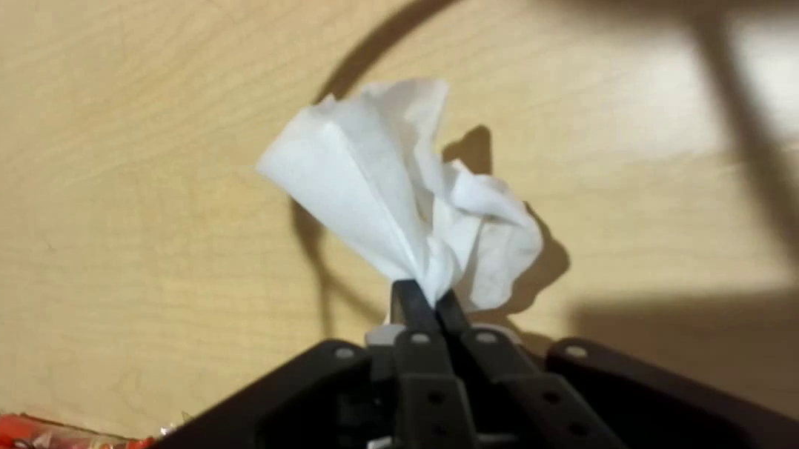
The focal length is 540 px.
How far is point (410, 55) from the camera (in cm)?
20.1
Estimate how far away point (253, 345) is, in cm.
27.0
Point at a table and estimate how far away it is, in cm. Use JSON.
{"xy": [110, 243], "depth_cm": 33.0}
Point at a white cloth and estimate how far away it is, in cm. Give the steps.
Pixel: (355, 173)
Endpoints: (322, 103), (524, 271)
Size in pixels = sqrt((524 - 322)**2 + (271 - 103)**2) = 263 px
Real size ~ 7.9 cm
Depth = focal length * real size / size in pixels = 540 * 7.9 / 263 = 16.2 cm
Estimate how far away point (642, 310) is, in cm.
16.9
